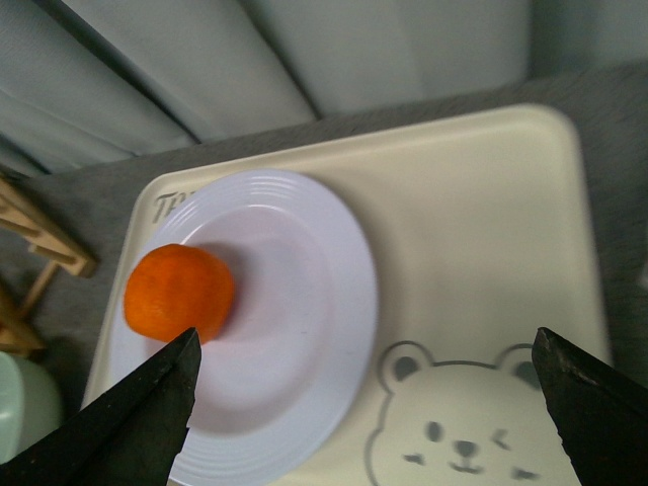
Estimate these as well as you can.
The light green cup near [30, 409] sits 31.9 cm from the camera.
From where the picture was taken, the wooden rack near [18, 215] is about 43.0 cm away.
